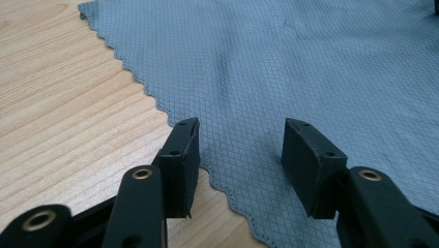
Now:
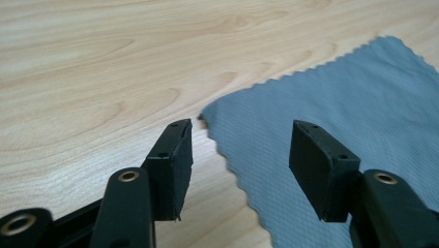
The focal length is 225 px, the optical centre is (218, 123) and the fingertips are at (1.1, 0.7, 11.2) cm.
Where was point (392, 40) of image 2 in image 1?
out of view
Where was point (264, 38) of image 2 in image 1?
out of view
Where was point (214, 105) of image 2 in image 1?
[95, 4]
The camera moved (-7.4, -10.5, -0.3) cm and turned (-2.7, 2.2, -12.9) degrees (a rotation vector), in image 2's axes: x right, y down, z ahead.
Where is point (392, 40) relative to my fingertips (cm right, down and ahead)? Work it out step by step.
Same point in image 1: out of view, so can't triangulate
Depth by eye ≈ 24.1 cm
Right of the camera ≈ 18.9 cm
Down from the camera ≈ -9.0 cm
From the fingertips = (right, down, depth) − fingertips = (18.9, -9.0, 24.1) − (1.1, 0.7, 11.2) = (17.8, -9.7, 12.9) cm
Between the fingers? no
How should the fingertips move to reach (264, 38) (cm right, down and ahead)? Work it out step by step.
Same point in image 1: out of view, so can't triangulate
Depth by eye ≈ 21.5 cm
Right of the camera = (x − centre x) × depth / focal length = (264 − 218) × 21.5 / 225 = 4.4 cm
Down from the camera = (y − centre y) × depth / focal length = (38 − 123) × 21.5 / 225 = -8.1 cm
From the fingertips = (right, down, depth) − fingertips = (4.4, -8.1, 21.5) − (1.1, 0.7, 11.2) = (3.3, -8.8, 10.3) cm
Between the fingers? no
